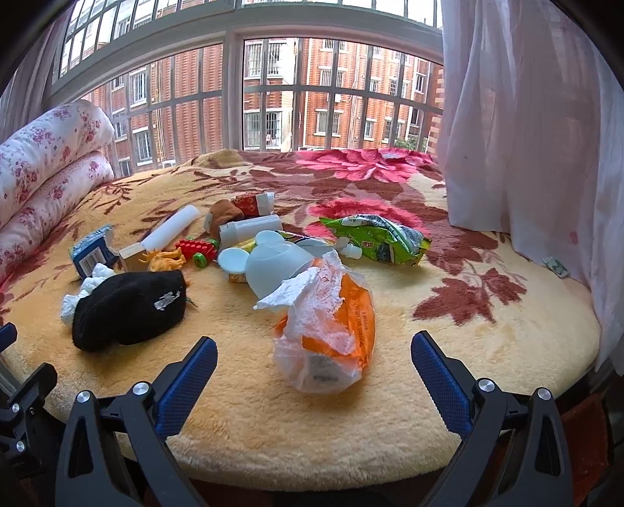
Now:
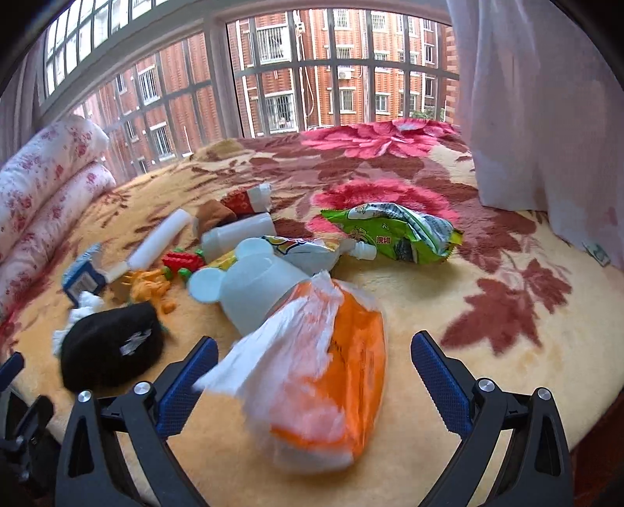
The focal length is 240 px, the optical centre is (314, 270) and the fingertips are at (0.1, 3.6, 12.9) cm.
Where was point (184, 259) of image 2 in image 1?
[199, 246]
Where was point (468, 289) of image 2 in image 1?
[435, 283]
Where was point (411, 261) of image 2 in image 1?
[389, 262]
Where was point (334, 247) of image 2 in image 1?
[331, 243]
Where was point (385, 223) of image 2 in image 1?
[369, 230]
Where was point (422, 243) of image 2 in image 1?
[399, 244]
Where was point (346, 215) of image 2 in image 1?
[339, 222]
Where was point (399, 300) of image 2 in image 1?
[381, 287]
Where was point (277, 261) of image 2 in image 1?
[293, 245]
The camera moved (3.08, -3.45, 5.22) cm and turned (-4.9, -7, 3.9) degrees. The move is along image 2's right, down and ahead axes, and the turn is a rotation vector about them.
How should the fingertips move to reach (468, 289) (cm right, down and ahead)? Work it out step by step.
Same point in image 1: (435, 283)
Lens distortion: too large to triangulate
Depth by eye: about 18.9 cm
Right of the camera: about 14.3 cm
Down from the camera: about 1.7 cm
Offset = (right, down, depth) - fingertips = (14.3, 1.7, 18.9) - (0.1, 3.6, 12.9) = (14.2, -1.9, 6.0) cm
Between the fingers? no
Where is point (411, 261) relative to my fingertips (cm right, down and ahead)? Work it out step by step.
Same point in image 1: (389, 262)
Lens distortion: small
Without the rotation = (389, 262) rotated by (4.9, 7, -3.9) degrees = (422, 234)
Disparity in y = 234 - 261 = -27 px
Pixels from centre = 234 - 270 = -36 px
Depth = (focal length * move down - pixels from centre * move ahead) / disparity = (240 * (-3.45) - (-36) * 5.22) / (-27) = (-828 - (-187.92)) / (-27) = -640.08 / (-27) = 23.7 cm
Right of the camera: about 10.2 cm
Down from the camera: about -1.0 cm
Offset = (right, down, depth) - fingertips = (10.2, -1.0, 23.7) - (0.1, 3.6, 12.9) = (10.1, -4.6, 10.8) cm
Between the fingers? no
